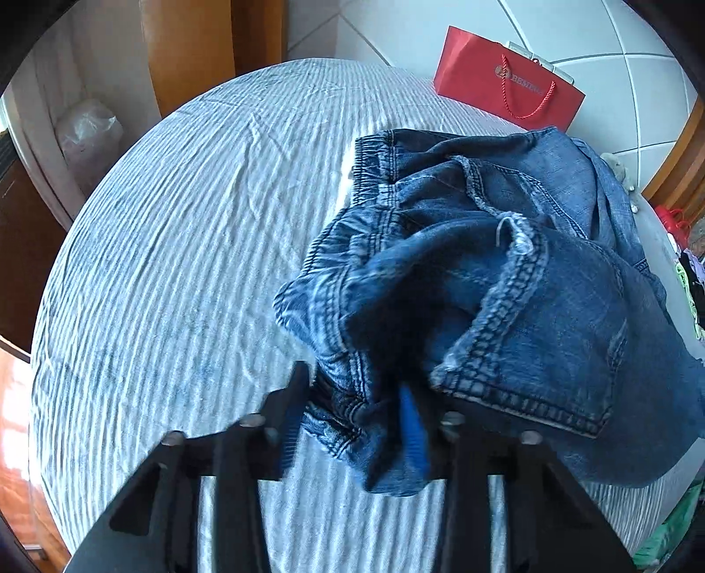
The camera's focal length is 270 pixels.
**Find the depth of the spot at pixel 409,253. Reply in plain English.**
Depth: 9.6 cm.

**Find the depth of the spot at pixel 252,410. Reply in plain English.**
Depth: 11.6 cm.

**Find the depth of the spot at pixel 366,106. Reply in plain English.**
Depth: 27.2 cm.

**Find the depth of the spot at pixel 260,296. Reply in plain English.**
Depth: 14.4 cm.

